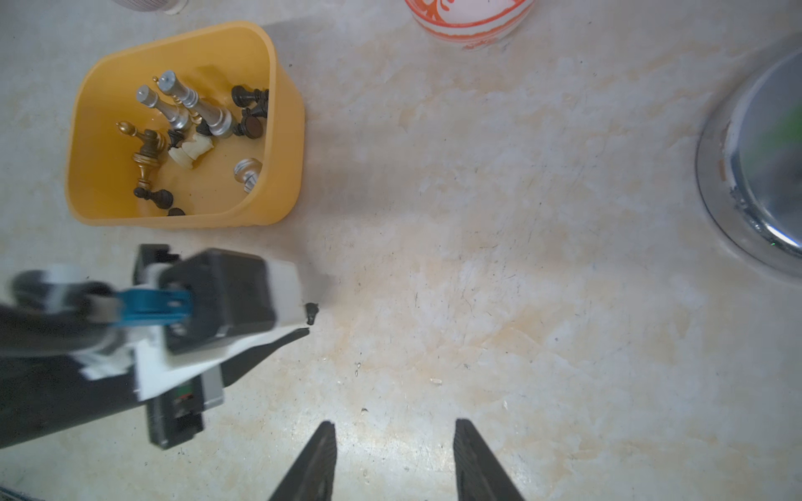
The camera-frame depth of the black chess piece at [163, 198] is 12.6 inches.
